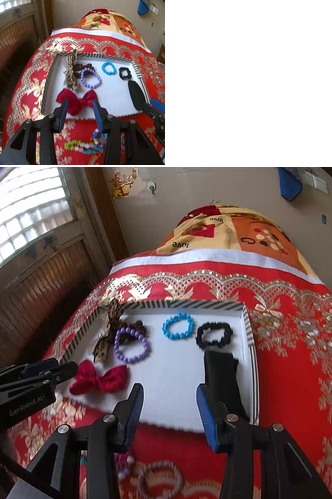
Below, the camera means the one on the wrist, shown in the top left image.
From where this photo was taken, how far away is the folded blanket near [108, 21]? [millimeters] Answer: 390 mm
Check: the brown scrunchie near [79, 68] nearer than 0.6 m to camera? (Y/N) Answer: Y
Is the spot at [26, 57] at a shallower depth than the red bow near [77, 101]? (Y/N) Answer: N
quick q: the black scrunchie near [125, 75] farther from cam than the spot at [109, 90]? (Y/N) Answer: Y
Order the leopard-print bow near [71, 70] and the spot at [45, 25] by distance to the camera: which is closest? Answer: the leopard-print bow near [71, 70]
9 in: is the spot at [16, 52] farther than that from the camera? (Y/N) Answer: Y
